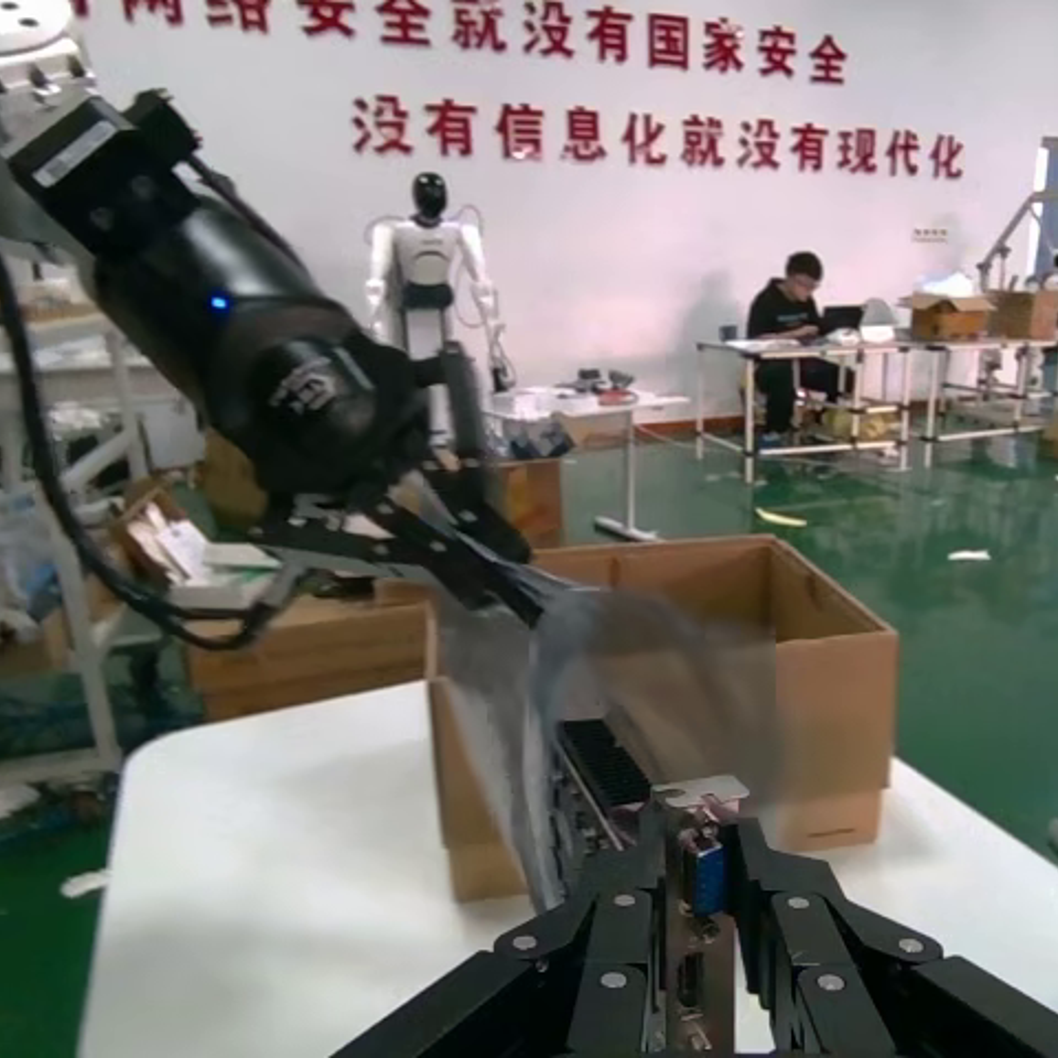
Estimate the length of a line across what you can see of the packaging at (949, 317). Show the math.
Real size: about 41.6 cm
Endpoints: (911, 317), (990, 317)
Size in the image = 990 - 911 = 79 px
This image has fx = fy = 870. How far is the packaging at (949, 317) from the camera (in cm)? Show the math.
Distance from the camera = focal length * real size / size in the image = 870 * 41.6 / 79 = 458.1 cm
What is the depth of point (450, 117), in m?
4.539
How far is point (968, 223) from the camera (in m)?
5.684
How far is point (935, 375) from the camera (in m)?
5.183
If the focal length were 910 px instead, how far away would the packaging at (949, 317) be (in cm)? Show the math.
Distance from the camera = focal length * real size / size in the image = 910 * 41.6 / 79 = 479.2 cm
